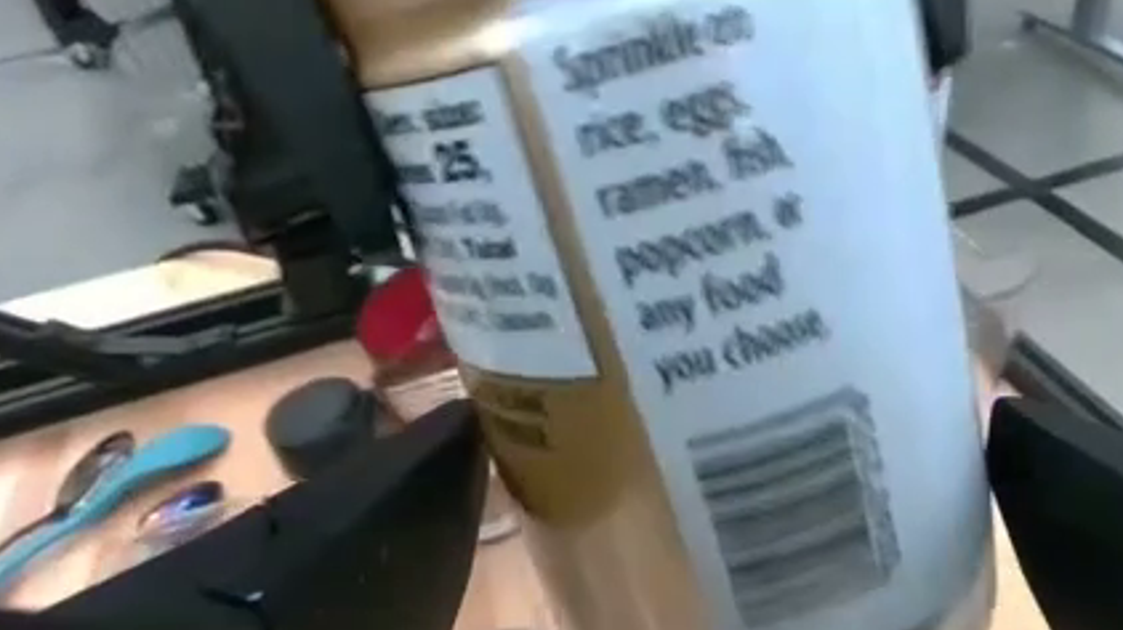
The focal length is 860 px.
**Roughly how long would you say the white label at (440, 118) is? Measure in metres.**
0.025

